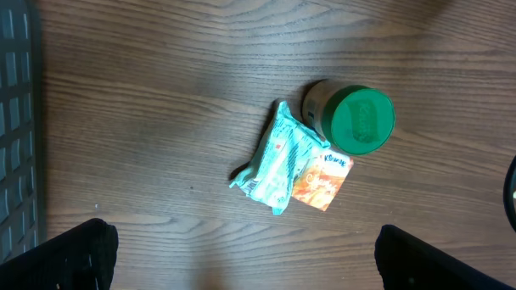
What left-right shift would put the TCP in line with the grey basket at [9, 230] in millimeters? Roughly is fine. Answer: 201 millimeters to the left, more or less.
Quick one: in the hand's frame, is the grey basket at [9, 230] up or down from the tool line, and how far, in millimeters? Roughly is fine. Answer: Shift 102 millimeters down.
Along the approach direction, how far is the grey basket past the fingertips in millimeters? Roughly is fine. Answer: Estimated 104 millimeters.
